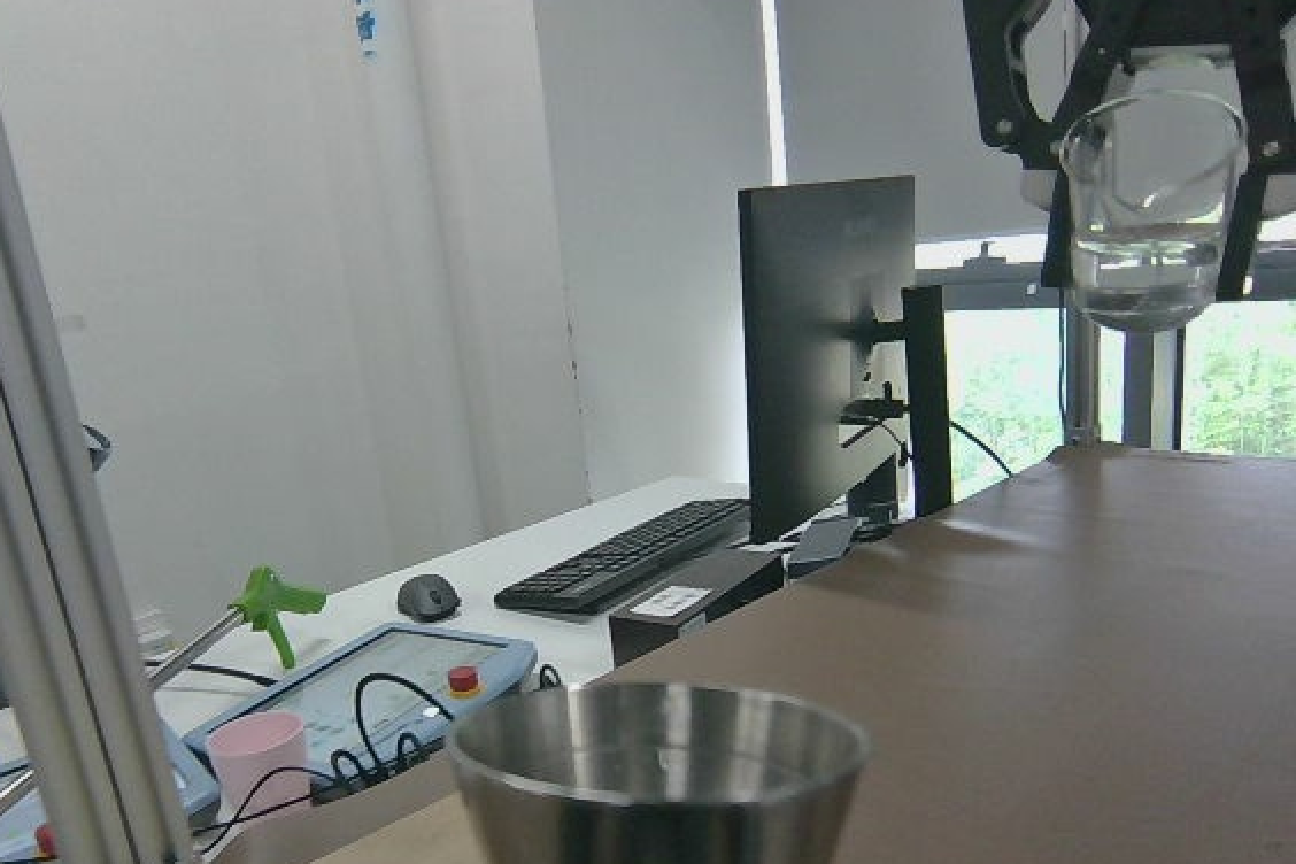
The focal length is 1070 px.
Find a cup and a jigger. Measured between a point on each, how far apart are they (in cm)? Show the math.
Cup: pixel (1150, 159), depth: about 32.8 cm
Jigger: pixel (656, 821), depth: about 11.9 cm
Gap across the image: about 22.7 cm
Depth gap = 32.8 - 11.9 = 20.9 cm
Distance = sqrt(gap across the image^2 + depth gap^2) = sqrt(22.7^2 + 20.9^2) = 30.9 cm
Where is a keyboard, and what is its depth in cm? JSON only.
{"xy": [577, 584], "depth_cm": 128.4}
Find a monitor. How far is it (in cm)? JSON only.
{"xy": [832, 338], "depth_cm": 107.7}
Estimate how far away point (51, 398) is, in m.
0.51
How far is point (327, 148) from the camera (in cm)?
269.6
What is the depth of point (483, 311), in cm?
255.7
